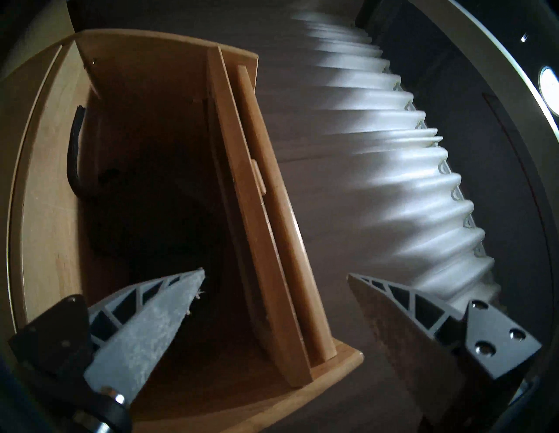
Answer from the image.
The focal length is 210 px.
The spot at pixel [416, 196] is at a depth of 54.6 in.
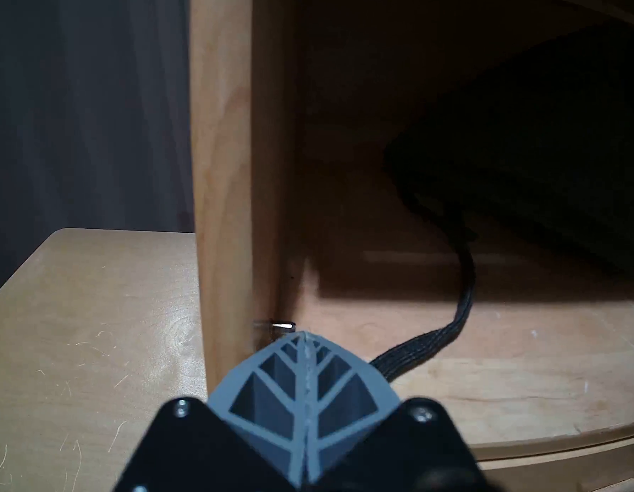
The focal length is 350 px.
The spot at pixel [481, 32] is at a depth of 13.2 in.
